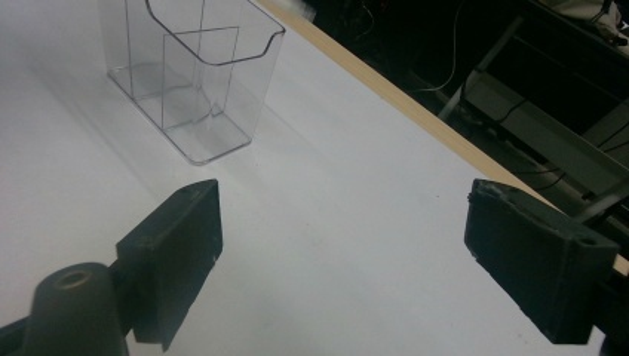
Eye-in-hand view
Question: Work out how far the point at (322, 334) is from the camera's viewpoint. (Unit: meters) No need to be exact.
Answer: 0.19

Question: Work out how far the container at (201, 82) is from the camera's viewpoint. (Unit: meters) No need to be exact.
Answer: 0.19

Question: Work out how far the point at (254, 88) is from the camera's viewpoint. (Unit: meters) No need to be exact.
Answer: 0.22

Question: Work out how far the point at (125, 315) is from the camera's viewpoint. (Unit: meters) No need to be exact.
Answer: 0.07

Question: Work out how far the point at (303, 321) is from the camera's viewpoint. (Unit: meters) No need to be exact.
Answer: 0.19

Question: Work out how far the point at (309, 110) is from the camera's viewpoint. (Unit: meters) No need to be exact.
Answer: 0.34

